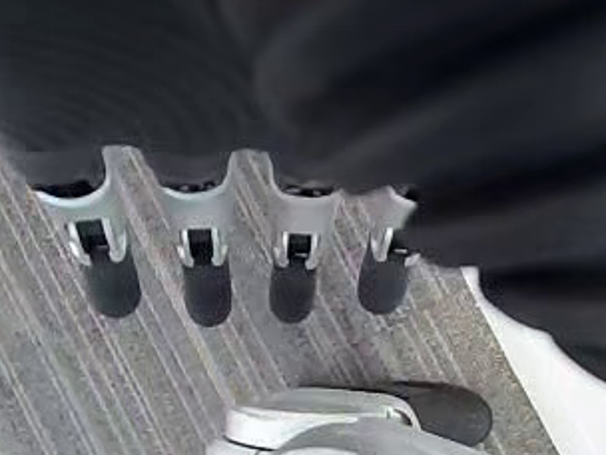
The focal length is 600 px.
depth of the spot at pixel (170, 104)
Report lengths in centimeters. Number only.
8.5

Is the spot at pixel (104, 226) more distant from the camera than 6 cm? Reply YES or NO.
YES

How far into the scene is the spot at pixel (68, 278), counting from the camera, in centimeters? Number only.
64.6

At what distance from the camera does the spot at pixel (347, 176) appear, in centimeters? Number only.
8.0

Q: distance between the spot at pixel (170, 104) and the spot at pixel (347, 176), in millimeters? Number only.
26

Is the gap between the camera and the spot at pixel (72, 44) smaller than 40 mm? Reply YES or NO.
NO

